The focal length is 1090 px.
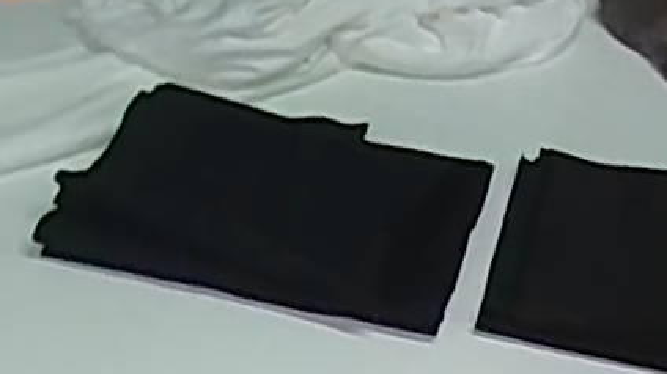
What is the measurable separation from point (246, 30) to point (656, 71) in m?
0.433

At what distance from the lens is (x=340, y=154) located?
0.990m

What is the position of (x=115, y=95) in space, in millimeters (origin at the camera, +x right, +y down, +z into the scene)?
(-198, -83, 1024)

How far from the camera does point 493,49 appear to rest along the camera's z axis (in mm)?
1132

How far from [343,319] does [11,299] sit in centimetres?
25.4

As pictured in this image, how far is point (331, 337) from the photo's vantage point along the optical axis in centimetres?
82.7

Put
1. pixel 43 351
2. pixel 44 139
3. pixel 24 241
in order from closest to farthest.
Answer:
pixel 43 351 < pixel 24 241 < pixel 44 139

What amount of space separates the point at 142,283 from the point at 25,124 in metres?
0.235

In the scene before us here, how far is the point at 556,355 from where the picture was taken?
2.614ft

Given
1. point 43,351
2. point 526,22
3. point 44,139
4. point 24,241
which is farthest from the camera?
point 526,22

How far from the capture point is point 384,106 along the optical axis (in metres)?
1.065

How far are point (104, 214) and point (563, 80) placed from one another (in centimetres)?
46.2

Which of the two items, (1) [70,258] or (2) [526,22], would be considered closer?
(1) [70,258]

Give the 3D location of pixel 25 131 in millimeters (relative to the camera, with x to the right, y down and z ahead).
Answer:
(-270, -49, 995)

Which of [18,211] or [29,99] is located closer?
[18,211]

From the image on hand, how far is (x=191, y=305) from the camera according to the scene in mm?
834

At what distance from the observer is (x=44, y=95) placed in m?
1.066

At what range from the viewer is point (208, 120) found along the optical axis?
1.010m

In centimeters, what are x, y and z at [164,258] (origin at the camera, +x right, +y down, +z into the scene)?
(-13.0, 5.6, 85.6)

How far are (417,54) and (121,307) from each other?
0.437m

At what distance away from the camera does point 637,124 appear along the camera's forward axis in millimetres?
1033

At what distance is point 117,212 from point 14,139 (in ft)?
0.522

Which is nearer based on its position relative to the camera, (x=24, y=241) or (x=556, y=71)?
(x=24, y=241)
